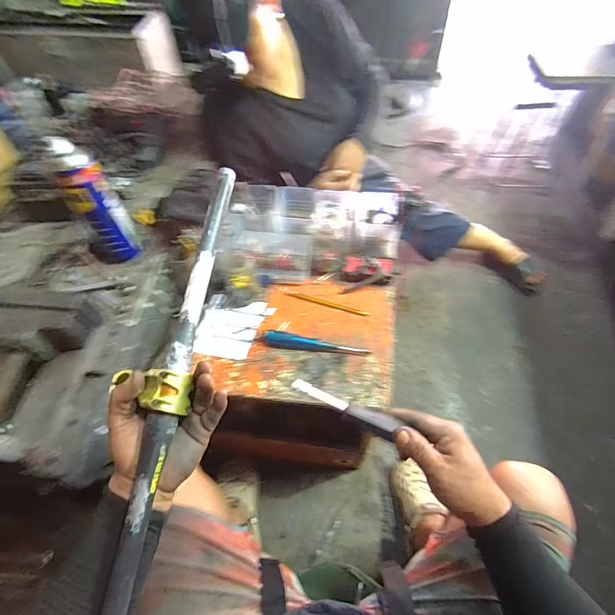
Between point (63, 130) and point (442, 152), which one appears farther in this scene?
point (442, 152)

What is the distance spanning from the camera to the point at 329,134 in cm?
99.8

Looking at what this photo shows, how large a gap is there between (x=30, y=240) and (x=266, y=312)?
52.6cm

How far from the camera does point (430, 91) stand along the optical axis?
232.0 cm

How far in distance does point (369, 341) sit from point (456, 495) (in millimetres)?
361

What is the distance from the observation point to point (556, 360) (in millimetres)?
1208

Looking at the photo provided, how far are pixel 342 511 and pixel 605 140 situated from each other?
1.758 metres

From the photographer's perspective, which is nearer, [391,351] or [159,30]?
[391,351]

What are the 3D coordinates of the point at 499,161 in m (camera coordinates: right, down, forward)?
(0.910, -0.669, 1.716)

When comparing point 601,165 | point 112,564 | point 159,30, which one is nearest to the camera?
point 112,564

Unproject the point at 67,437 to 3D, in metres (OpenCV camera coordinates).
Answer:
(-0.346, 0.192, 0.497)

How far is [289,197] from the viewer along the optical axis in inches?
32.27

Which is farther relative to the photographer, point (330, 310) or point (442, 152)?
point (442, 152)

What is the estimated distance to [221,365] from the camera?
2.131 feet

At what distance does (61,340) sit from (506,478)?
2.242ft

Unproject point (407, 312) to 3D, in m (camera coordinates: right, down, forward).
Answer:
(0.355, 0.029, 1.237)

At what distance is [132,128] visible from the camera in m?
0.889

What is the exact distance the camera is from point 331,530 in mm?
866

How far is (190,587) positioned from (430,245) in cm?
128.0

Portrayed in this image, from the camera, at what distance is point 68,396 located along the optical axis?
0.526 metres

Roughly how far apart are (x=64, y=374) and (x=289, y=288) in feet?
1.399

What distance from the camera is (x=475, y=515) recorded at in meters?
0.333

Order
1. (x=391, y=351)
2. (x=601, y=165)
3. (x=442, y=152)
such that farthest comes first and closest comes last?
(x=442, y=152) > (x=601, y=165) > (x=391, y=351)
